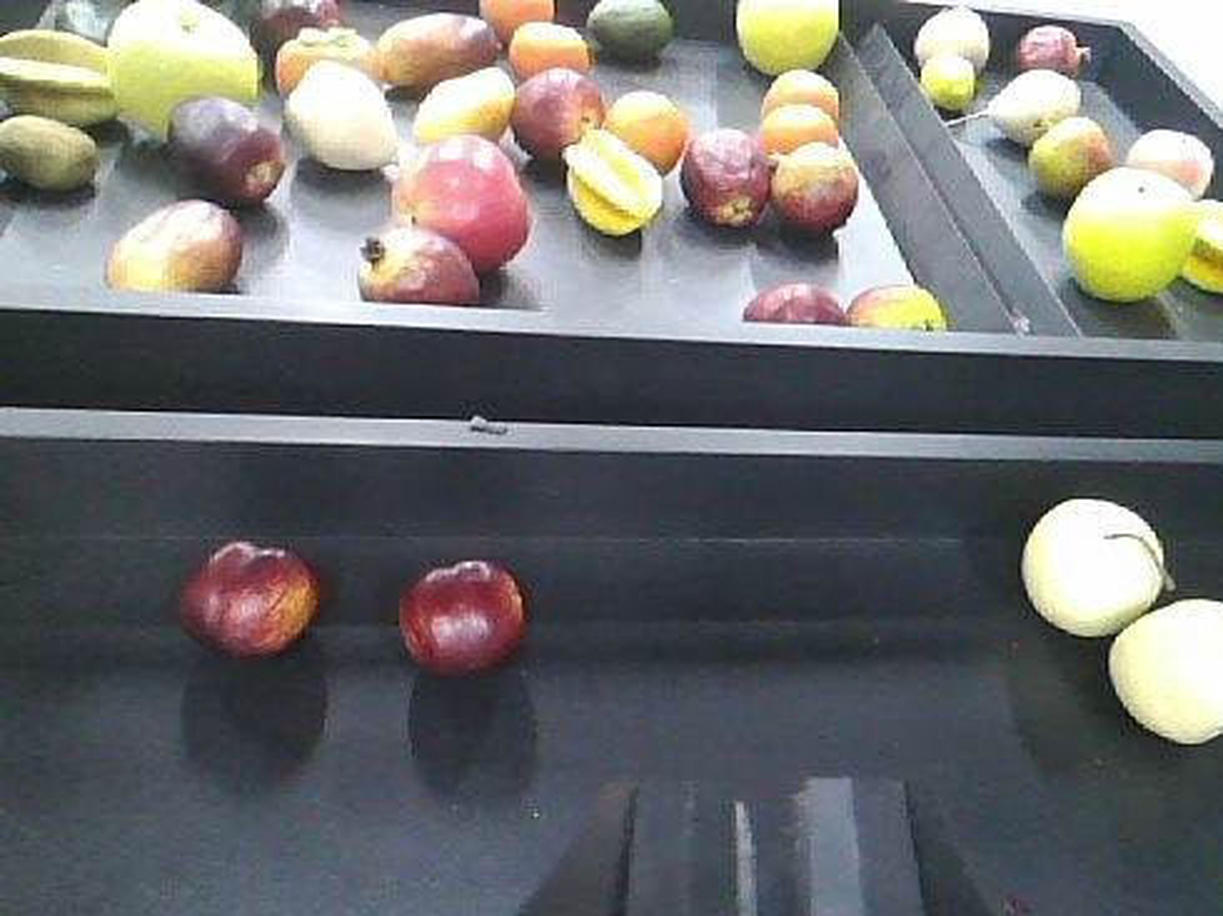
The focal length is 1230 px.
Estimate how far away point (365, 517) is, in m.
0.70
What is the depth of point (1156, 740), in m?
0.69
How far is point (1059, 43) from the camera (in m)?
1.33
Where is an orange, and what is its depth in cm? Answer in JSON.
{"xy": [640, 118], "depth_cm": 103.7}
